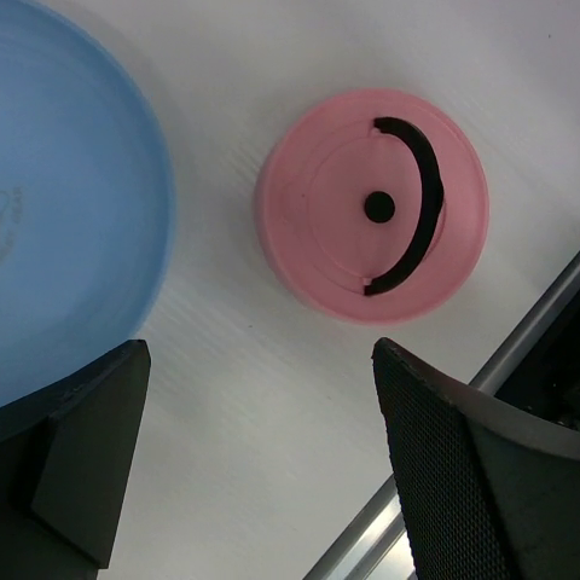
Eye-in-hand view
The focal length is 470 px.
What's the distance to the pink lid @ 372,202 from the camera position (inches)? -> Its depth is about 9.5 in.
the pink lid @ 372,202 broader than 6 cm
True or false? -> True
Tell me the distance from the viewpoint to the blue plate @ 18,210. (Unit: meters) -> Roughly 0.232 m from the viewpoint.
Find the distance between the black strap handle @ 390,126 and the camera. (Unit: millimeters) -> The black strap handle @ 390,126 sits about 230 mm away.
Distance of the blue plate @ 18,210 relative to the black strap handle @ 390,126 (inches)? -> Straight line: 7.4 in.
